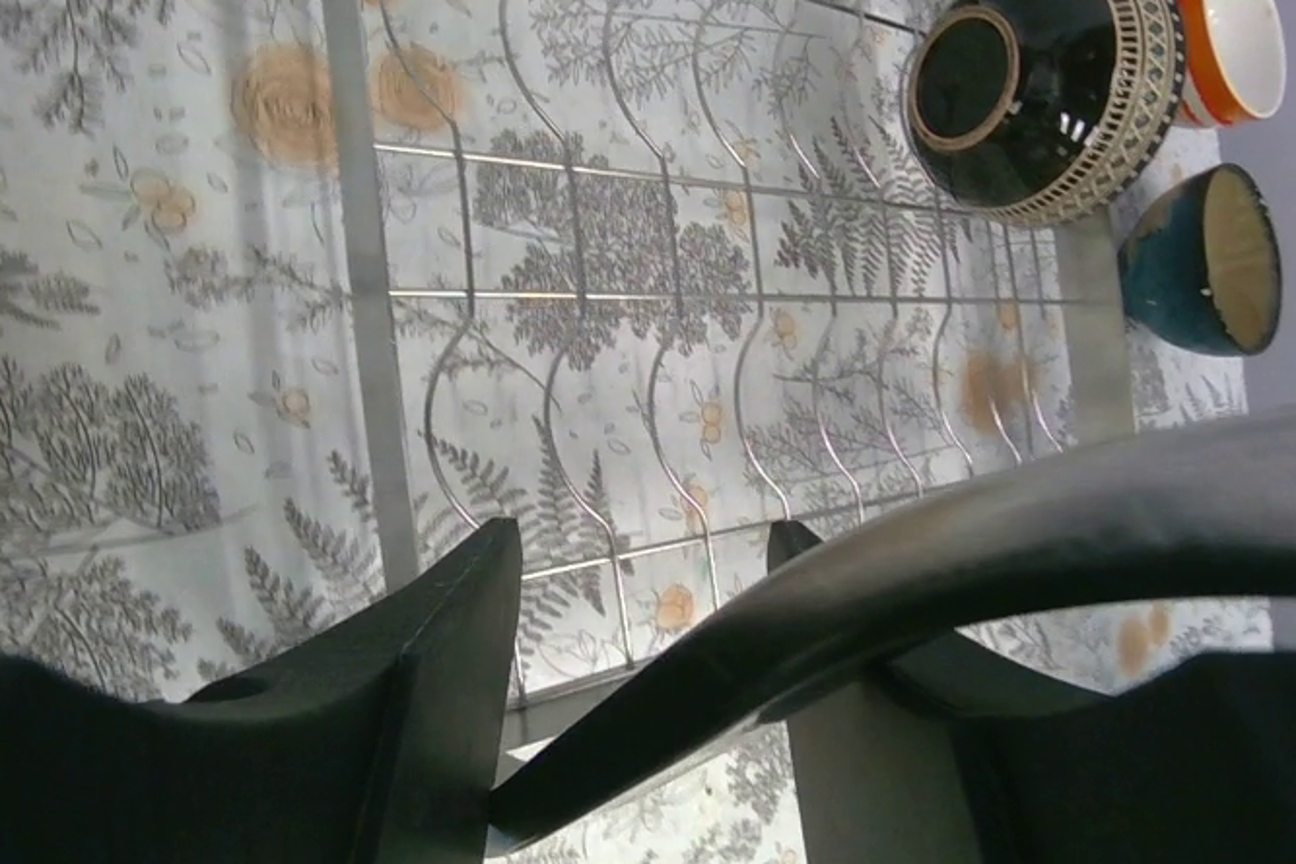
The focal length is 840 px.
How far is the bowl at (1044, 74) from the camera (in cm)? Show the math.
Actual size ≈ 9.2 cm
Edge pixels: (954, 4), (1146, 161)
Size in pixels = sqrt((1146 - 954)^2 + (161 - 4)^2) = 248 px
Depth = focal length * actual size / size in pixels = 840 * 9.2 / 248 = 31.2 cm
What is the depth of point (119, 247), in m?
0.23
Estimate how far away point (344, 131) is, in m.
0.27
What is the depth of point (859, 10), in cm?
42.7
